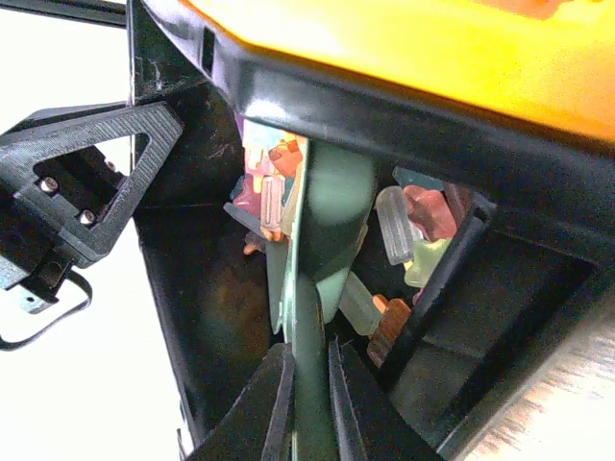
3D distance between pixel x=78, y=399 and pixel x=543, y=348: 710 mm.
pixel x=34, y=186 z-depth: 160 mm.
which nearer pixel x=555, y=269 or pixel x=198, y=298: Pixel x=555, y=269.
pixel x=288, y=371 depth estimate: 78 mm.
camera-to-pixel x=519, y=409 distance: 106 mm.
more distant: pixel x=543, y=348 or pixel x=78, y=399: Pixel x=78, y=399.
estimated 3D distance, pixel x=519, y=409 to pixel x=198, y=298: 127 mm.
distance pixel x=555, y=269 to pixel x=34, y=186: 189 mm.
